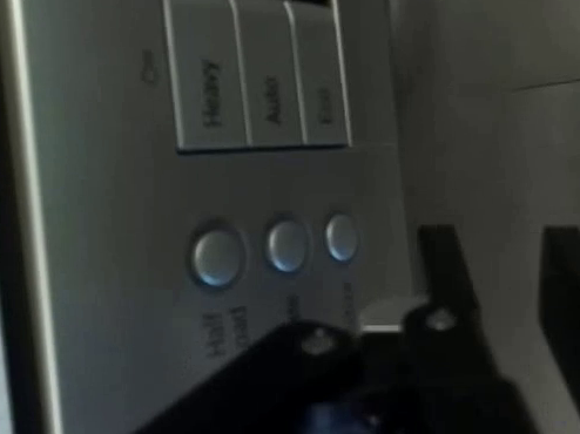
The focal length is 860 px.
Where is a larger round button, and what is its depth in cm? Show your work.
Location: (218, 245)
Endpoints: (217, 229), (217, 287)
Span in the image = 287 − 229 = 58 px
Physical span ≈ 1.0 cm
Distance from the camera = focal length × physical span ÷ span in the image = 860 × 1.0 ÷ 58 = 14.8 cm
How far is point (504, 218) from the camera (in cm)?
96.6
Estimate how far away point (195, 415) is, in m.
0.104
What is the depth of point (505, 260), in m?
0.968
